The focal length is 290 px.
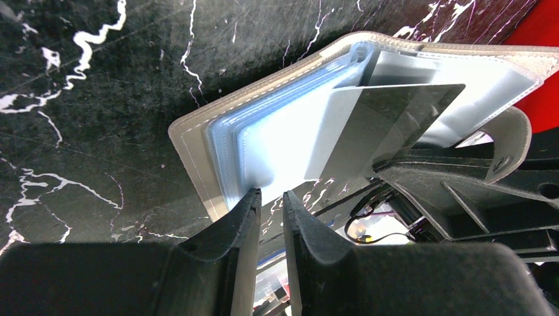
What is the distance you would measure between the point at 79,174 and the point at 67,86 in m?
0.034

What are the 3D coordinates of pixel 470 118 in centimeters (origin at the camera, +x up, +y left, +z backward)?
(2.0, -9.4, -13.5)

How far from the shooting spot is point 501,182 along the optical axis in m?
0.146

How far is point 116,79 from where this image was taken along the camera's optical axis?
7.2cm

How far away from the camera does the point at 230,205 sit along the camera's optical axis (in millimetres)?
154

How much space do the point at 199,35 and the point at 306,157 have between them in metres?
0.087

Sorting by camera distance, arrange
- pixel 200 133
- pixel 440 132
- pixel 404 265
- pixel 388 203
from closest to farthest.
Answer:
pixel 404 265 < pixel 200 133 < pixel 440 132 < pixel 388 203

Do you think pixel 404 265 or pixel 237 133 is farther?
pixel 237 133

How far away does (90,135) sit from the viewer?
0.263 feet

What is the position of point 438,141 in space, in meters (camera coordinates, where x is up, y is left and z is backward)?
(0.011, -0.091, -0.157)

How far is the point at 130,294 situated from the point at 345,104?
0.343 ft

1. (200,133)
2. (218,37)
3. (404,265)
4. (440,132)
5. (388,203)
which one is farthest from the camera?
(388,203)

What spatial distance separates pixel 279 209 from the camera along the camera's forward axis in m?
0.231

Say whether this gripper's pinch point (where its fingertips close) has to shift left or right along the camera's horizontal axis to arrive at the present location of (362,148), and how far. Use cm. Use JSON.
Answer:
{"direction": "right", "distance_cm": 4.9}

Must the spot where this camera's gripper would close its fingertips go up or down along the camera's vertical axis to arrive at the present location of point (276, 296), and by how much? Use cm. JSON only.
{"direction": "down", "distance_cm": 36.9}

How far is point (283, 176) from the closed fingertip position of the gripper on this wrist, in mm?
14

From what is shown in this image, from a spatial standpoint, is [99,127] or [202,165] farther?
[202,165]

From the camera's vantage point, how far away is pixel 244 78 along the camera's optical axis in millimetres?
97

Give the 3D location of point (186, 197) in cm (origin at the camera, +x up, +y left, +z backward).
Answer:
(-1.7, 4.2, -13.6)

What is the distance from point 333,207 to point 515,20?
243mm

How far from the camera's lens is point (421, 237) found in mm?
434

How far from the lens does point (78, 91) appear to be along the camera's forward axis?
0.069 meters

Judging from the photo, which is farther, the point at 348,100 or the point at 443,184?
the point at 443,184

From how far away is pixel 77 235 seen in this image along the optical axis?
0.369 feet

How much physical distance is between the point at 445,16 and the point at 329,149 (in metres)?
0.087

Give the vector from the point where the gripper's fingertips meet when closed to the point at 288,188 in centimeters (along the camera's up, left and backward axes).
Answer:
(0.1, -1.1, -2.5)

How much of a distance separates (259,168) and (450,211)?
0.137m
